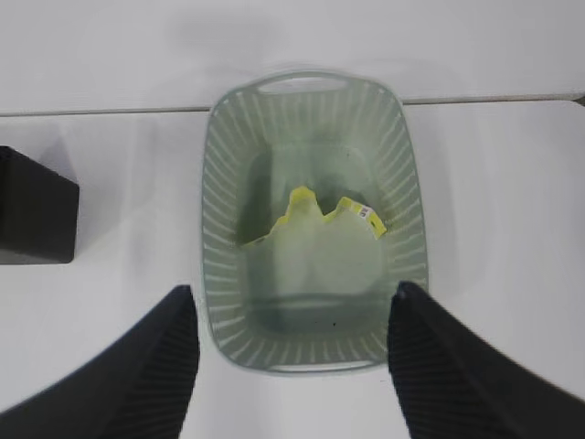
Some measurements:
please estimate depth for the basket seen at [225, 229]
35.7 cm
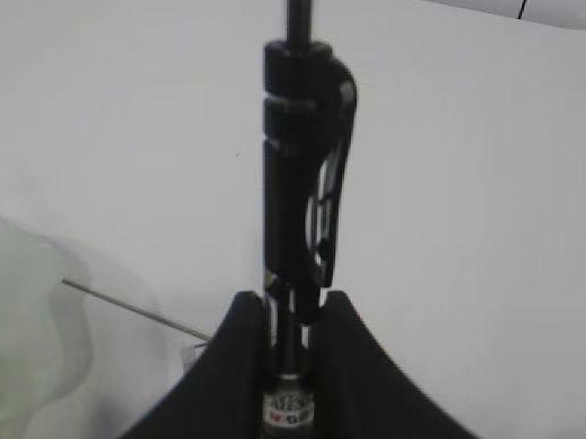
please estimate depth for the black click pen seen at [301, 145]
9.0 cm
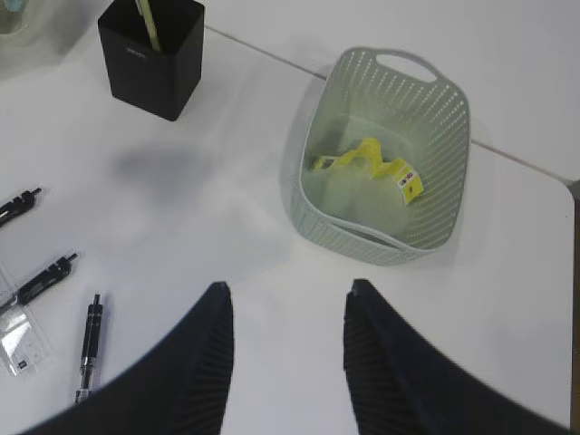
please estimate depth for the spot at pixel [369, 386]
9.4 cm
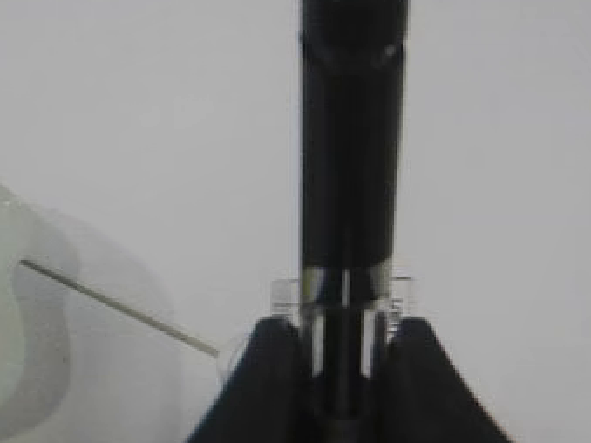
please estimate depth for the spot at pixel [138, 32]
53.4 cm
